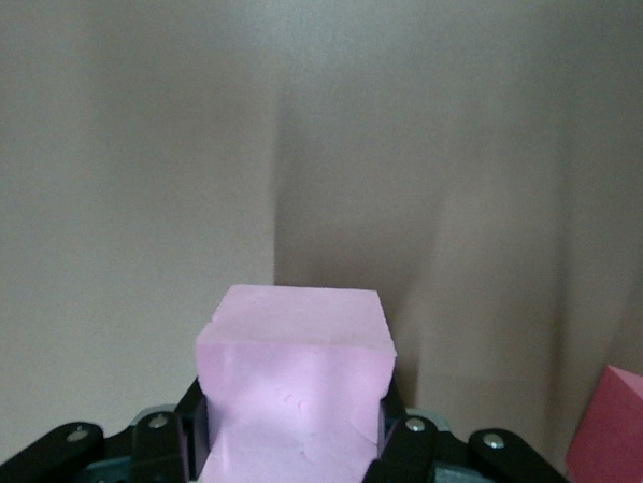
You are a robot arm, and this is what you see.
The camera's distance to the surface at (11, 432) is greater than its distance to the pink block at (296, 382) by 4.6 inches.
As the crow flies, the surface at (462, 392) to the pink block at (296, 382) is 5.2 inches.
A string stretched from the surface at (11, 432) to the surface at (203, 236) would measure 6.7 inches.
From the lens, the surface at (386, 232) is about 8.4 inches away.
